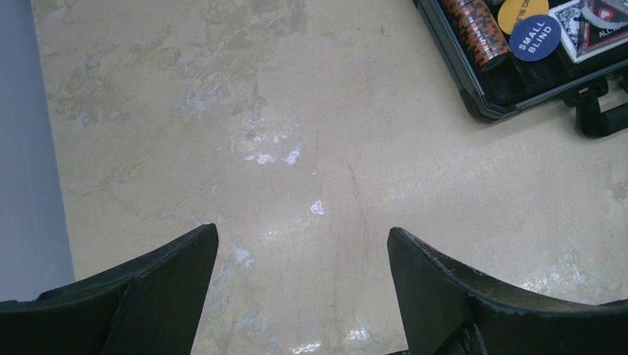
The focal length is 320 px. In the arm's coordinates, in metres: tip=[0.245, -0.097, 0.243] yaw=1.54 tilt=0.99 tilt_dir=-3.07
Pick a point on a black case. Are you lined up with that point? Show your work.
Black case: pixel (500, 92)
Spot straight below the gripper: (341, 228)
Gap right in the image ≈ 0.175 m
Gap up in the image ≈ 0.146 m
Image right, in the arm's axes = (cos(yaw), sin(yaw)) = (cos(1.54), sin(1.54)) = (0.031, 1.000)
Image up, in the arm's axes = (-sin(yaw), cos(yaw)) = (-1.000, 0.031)
Move = gap right * image right + gap up * image up = 0.175 * (0.031, 1.000) + 0.146 * (-1.000, 0.031) = (-0.141, 0.180) m
Goal = tip + move = (0.245, -0.097) + (-0.141, 0.180) = (0.104, 0.083) m
Distance to move = sqrt((-0.141)^2 + 0.180^2) = 0.229 m
Lined up (within 0.02 m)? 0.229 >= 0.02, so no
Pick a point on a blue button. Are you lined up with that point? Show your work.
Blue button: pixel (535, 37)
Spot straight below the gripper: (341, 228)
Gap right in the image ≈ 0.215 m
Gap up in the image ≈ 0.207 m
Image right, in the arm's axes = (cos(yaw), sin(yaw)) = (cos(1.54), sin(1.54)) = (0.031, 1.000)
Image up, in the arm's axes = (-sin(yaw), cos(yaw)) = (-1.000, 0.031)
Move = gap right * image right + gap up * image up = 0.215 * (0.031, 1.000) + 0.207 * (-1.000, 0.031) = (-0.200, 0.221) m
Goal = tip + move = (0.245, -0.097) + (-0.200, 0.221) = (0.045, 0.124) m
Distance to move = sqrt((-0.200)^2 + 0.221^2) = 0.298 m
Lined up (within 0.02 m)? 0.298 >= 0.02, so no
